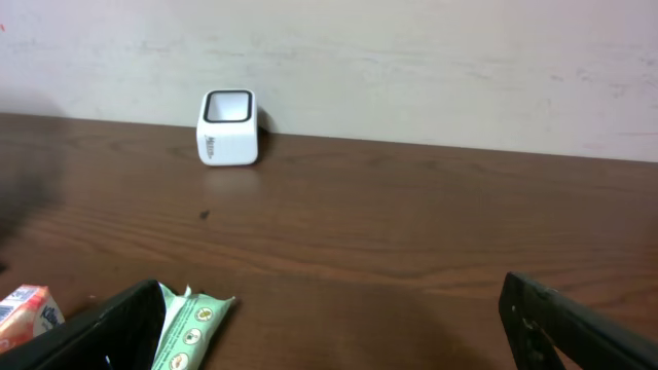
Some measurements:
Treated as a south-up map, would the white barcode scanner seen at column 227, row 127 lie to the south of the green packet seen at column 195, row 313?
yes
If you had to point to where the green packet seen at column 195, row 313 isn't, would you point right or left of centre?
right
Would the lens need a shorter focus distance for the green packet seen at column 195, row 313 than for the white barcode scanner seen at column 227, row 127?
yes
